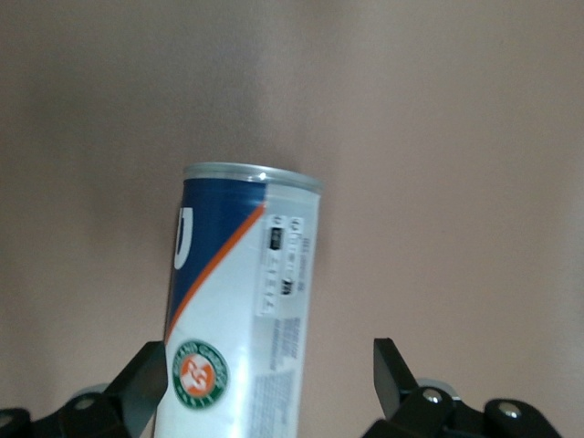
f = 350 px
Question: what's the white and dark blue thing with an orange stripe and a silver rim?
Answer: a can

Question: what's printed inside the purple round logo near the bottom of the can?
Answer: The round logo isn't purple, it's green with an orange and white centre.

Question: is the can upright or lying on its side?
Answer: upright, slightly tilted

Question: How far left/right, up/down and in/out from the fingertips is the spot near <242, 309>? A rough figure will do.
Answer: The gripper-frame move from the fingertips to the spot near <242, 309> is 1 cm left, 2 cm up and 0 cm back.

